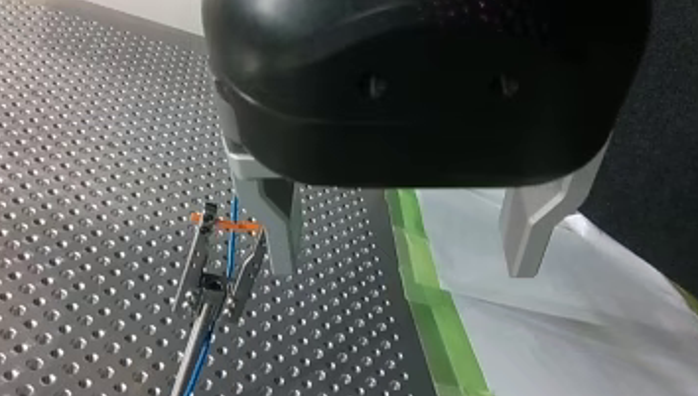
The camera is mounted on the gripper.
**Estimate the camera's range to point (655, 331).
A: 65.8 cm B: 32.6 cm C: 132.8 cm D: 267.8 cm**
A

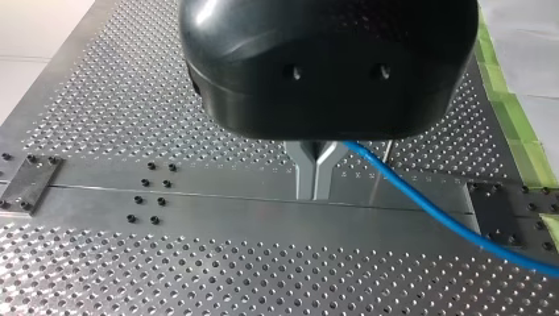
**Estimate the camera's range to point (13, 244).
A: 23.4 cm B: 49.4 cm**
B

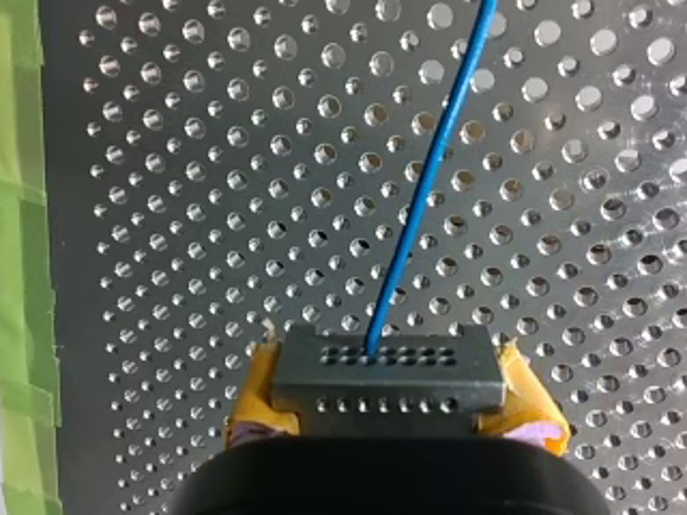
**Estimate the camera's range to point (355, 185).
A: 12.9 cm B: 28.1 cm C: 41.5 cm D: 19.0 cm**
B

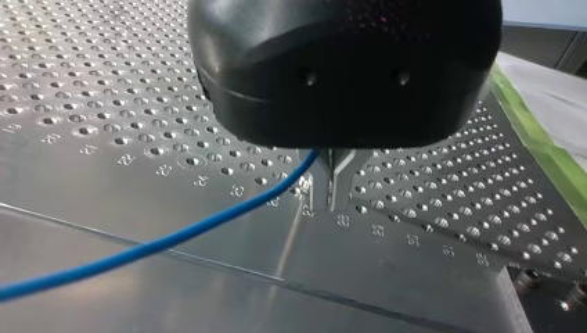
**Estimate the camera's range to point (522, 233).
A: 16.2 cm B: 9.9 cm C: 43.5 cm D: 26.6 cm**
D

